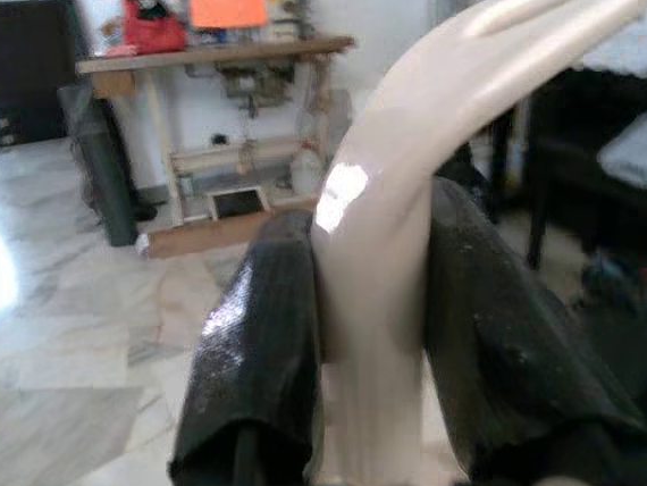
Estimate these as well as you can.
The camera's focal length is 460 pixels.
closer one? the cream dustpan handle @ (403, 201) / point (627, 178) The cream dustpan handle @ (403, 201)
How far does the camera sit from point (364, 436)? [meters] 0.094 m
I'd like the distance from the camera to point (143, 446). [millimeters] 1018 mm
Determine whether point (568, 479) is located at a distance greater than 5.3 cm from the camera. Yes
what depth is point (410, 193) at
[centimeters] 6.5 cm
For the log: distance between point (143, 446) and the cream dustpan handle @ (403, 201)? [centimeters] 113.4 cm
